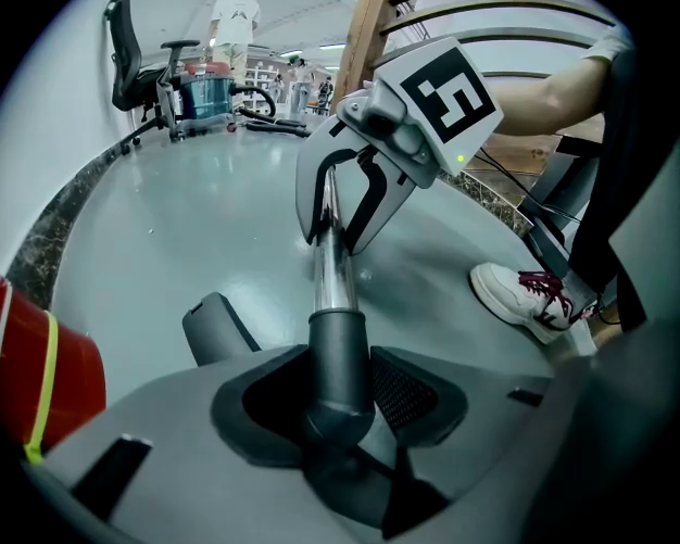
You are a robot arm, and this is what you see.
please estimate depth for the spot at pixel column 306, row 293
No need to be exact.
18 centimetres
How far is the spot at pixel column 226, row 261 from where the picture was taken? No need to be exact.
18 centimetres
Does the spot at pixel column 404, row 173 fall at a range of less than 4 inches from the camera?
No
